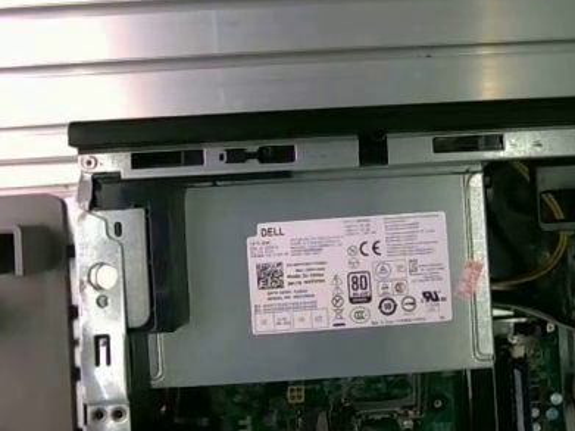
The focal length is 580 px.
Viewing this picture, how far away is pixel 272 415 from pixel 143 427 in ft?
0.504

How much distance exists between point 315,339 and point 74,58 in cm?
26.7

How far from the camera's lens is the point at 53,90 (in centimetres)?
38.4

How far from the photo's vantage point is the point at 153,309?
0.213 metres

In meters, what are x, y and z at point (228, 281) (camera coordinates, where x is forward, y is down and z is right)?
(0.224, 0.025, -0.023)

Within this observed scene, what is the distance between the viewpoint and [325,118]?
215 millimetres

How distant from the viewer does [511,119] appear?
0.710ft

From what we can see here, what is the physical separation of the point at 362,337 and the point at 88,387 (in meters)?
0.102

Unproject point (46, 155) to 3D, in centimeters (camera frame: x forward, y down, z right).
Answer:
(38.3, -4.0, -15.9)

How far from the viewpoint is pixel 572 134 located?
0.715 feet

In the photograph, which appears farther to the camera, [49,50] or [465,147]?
[49,50]

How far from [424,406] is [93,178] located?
253 mm

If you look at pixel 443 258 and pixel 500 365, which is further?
pixel 500 365

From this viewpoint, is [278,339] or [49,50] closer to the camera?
[278,339]

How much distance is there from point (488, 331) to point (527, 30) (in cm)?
24.9

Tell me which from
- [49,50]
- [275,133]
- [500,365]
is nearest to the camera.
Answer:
[275,133]

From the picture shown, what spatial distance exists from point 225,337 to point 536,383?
23.1 centimetres

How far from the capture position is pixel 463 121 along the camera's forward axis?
0.216 metres

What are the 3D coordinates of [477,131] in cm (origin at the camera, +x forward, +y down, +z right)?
(21.8, -3.1, 7.1)

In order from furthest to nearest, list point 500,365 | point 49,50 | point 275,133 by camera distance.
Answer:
1. point 49,50
2. point 500,365
3. point 275,133

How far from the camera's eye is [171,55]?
0.385 m

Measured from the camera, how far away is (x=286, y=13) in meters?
0.386

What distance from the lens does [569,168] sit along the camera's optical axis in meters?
0.228
